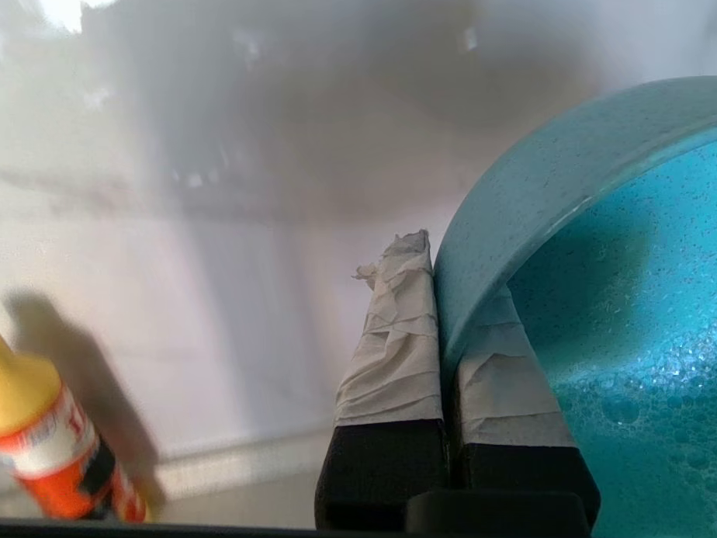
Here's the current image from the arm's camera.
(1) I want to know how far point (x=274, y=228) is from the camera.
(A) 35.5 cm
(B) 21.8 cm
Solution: (A)
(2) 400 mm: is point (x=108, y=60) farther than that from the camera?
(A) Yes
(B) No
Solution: (B)
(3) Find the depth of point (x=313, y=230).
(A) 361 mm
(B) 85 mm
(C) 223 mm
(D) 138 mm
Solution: (A)
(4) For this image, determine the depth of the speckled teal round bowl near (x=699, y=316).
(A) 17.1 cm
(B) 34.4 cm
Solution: (A)
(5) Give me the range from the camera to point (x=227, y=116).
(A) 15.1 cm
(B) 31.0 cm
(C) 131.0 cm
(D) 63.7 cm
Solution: (B)
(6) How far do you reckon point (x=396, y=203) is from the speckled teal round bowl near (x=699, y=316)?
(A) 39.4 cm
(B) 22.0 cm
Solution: (B)
